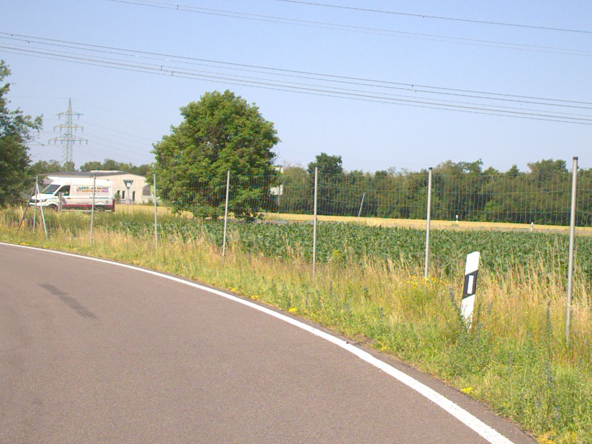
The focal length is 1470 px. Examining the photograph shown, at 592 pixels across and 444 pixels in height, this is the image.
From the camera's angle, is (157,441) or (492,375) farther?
(492,375)

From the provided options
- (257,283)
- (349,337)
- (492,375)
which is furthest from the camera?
(257,283)

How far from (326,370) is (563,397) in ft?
10.8

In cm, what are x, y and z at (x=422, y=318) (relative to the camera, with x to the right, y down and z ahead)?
(153, 115, 1767)

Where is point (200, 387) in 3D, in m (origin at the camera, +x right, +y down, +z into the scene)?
(-0.80, 1.38, 12.38)

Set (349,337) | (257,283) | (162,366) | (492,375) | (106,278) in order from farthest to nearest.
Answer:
(106,278)
(257,283)
(349,337)
(162,366)
(492,375)

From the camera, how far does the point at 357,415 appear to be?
421 inches

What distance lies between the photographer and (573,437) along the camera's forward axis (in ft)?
29.9

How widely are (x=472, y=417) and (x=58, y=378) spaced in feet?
13.4

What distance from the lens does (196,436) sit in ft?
32.1

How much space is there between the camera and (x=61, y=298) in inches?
870

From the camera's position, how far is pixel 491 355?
41.7 ft

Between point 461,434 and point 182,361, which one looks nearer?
point 461,434

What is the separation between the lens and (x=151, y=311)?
1981 cm

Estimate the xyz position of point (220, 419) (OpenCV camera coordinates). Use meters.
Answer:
(-0.54, 1.41, 10.58)

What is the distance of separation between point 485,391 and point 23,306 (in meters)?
10.6

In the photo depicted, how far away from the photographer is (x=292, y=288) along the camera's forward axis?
22.1 meters

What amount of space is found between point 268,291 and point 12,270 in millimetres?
8566

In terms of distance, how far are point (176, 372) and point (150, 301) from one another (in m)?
8.11

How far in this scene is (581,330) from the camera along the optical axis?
527 inches

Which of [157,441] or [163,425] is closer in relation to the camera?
[157,441]

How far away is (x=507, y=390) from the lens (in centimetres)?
1137

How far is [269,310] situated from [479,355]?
6.76 metres
